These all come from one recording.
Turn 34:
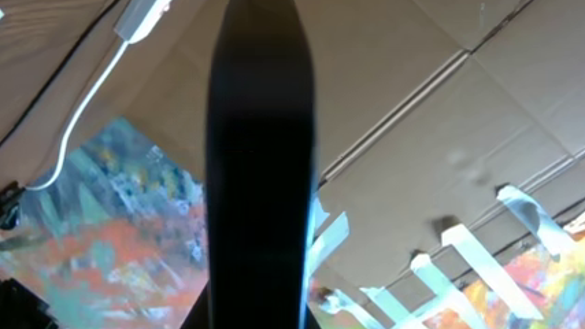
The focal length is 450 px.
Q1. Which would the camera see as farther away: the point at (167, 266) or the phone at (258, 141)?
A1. the point at (167, 266)

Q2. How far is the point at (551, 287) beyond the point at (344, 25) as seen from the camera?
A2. about 8.2 in

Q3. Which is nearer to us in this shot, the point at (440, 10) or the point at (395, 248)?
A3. the point at (440, 10)

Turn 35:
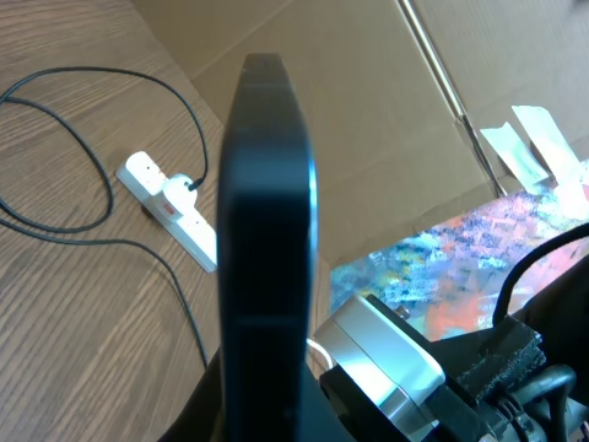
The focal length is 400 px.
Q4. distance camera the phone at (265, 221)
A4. about 1.8 in

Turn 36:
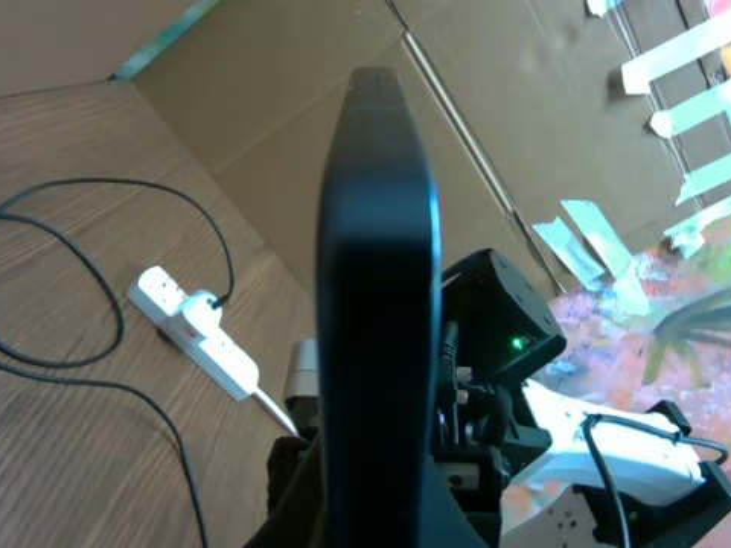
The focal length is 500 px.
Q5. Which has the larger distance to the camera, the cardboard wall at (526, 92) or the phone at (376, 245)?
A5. the cardboard wall

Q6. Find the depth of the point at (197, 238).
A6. about 31.1 in

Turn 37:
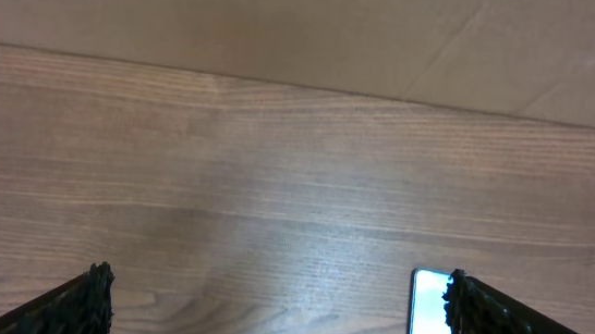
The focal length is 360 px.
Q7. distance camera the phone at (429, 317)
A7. about 14.6 in

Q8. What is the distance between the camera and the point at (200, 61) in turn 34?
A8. about 35.5 in

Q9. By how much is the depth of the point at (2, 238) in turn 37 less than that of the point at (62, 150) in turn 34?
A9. 13.2 in

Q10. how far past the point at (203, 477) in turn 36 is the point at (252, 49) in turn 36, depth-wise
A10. about 12.0 in

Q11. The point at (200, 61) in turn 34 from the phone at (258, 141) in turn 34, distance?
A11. about 35.4 in

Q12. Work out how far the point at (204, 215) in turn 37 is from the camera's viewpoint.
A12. about 14.9 in

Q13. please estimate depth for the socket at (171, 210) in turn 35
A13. about 20.9 in

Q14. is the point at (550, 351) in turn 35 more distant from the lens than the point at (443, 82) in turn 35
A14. no

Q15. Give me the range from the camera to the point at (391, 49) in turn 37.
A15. about 14.2 in

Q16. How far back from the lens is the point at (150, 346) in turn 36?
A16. about 22.9 in

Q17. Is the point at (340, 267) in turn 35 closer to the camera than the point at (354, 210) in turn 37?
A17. no

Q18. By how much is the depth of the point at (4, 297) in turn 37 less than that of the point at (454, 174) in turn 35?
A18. 23.0 in

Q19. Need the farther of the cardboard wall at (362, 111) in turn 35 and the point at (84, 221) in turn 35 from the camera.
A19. the cardboard wall at (362, 111) in turn 35

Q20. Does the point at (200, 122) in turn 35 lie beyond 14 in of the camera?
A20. yes

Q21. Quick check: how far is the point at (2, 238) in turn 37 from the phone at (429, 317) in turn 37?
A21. about 17.6 in

